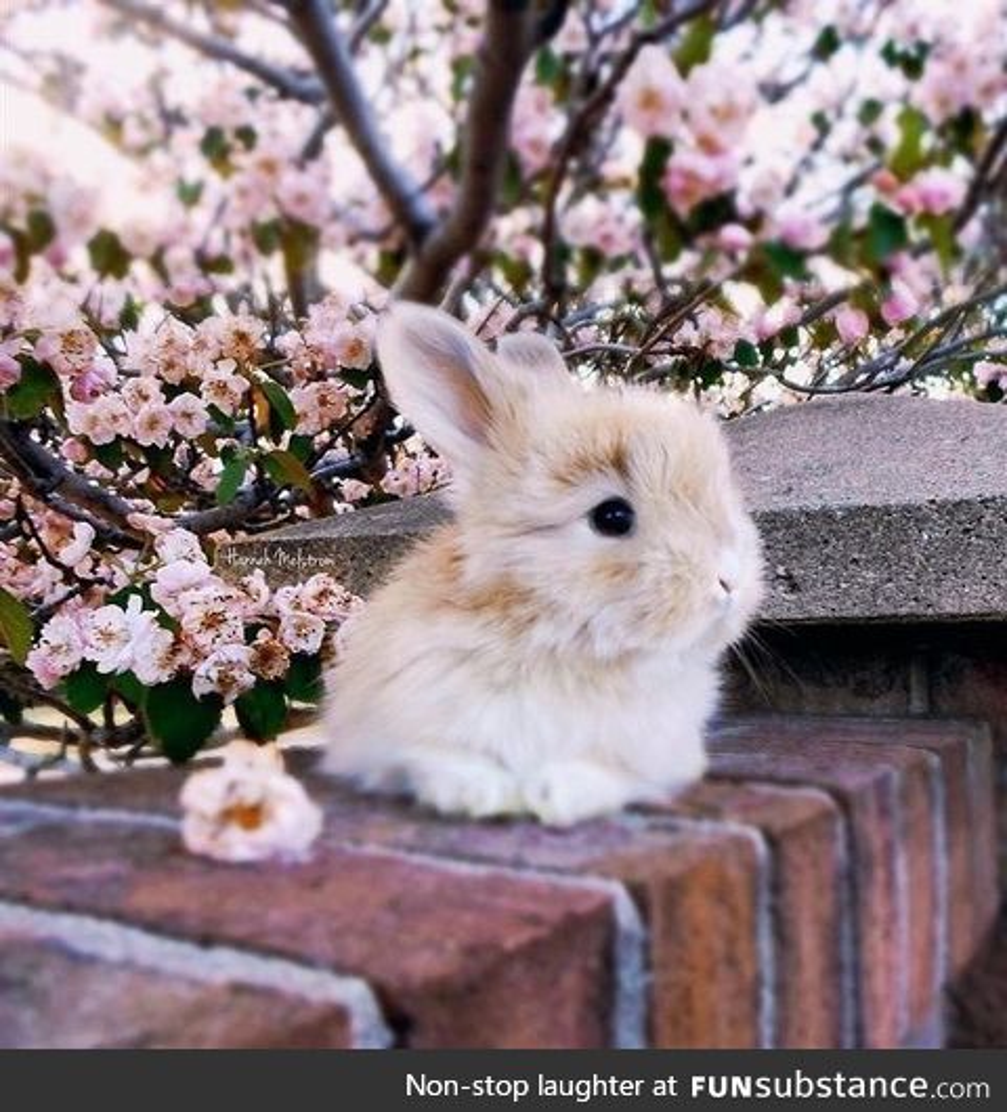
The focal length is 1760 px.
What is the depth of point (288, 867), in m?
0.450
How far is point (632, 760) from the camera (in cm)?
52.4
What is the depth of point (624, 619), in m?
0.530
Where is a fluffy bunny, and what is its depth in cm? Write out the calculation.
Pixel: (544, 590)
Edges: (515, 813), (552, 347)
Size in pixels = √((552 − 515)² + (813 − 347)²) = 467 px
True size ≈ 14.4 cm
Distance = focal length × true size ÷ size in pixels = 1760 × 14.4 ÷ 467 = 54.3 cm
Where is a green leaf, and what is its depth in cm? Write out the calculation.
Pixel: (181, 718)
Edges: (168, 680), (191, 756)
Size in pixels = √((191 − 168)² + (756 − 680)²) = 79 px
True size ≈ 3.2 cm
Distance = focal length × true size ÷ size in pixels = 1760 × 3.2 ÷ 79 = 71.3 cm
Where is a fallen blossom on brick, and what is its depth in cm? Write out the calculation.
Pixel: (248, 808)
Edges: (181, 798), (319, 819)
Size in pixels = √((319 − 181)² + (819 − 798)²) = 140 px
True size ≈ 3.6 cm
Distance = focal length × true size ÷ size in pixels = 1760 × 3.6 ÷ 140 = 45.3 cm
